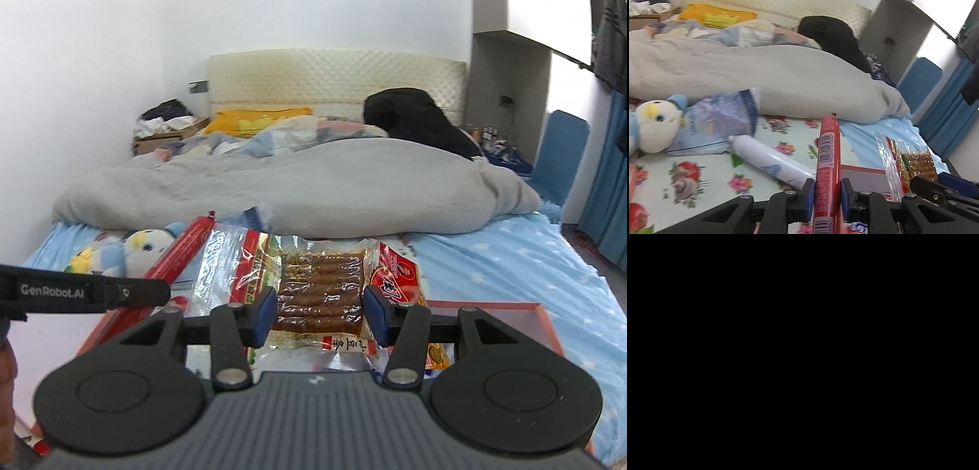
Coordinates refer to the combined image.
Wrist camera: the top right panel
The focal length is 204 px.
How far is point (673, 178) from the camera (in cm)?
34.1
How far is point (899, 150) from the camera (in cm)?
20.9
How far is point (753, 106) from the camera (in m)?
0.482
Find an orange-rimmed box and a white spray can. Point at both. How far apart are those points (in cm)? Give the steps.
Orange-rimmed box: pixel (863, 170), depth ≈ 46.0 cm
White spray can: pixel (771, 162), depth ≈ 45.1 cm
Offset in the image plane ≈ 21.3 cm
Depth offset = 46.0 − 45.1 = 0.9 cm
Distance = √(offset in the image plane² + depth offset²) = √(21.3² + 0.9²) = 21.3 cm
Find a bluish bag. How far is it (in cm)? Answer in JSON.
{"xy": [720, 125], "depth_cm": 45.6}
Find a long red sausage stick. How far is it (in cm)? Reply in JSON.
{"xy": [827, 160], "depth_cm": 16.2}
